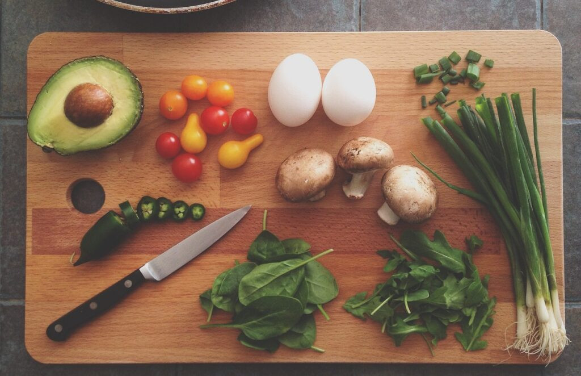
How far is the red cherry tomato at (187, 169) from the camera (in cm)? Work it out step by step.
Opposite edges: (171, 167), (202, 167)
Physical span ~ 2.6 cm
Span in the image = 202 - 171 = 31 px
Focal length ~ 580 px
Depth = focal length * physical span / span in the image = 580 * 2.6 / 31 = 48.6 cm
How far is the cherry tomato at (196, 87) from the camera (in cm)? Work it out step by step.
Opposite edges: (181, 88), (208, 88)
Physical span ~ 2.2 cm
Span in the image = 208 - 181 = 27 px
Depth = focal length * physical span / span in the image = 580 * 2.2 / 27 = 47.3 cm
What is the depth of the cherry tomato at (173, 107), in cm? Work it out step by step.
Opposite edges: (173, 90), (173, 120)
Physical span ~ 2.5 cm
Span in the image = 120 - 90 = 30 px
Depth = focal length * physical span / span in the image = 580 * 2.5 / 30 = 48.3 cm
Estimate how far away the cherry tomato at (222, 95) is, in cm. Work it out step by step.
Opposite edges: (206, 94), (234, 94)
Physical span ~ 2.4 cm
Span in the image = 234 - 206 = 28 px
Depth = focal length * physical span / span in the image = 580 * 2.4 / 28 = 49.7 cm
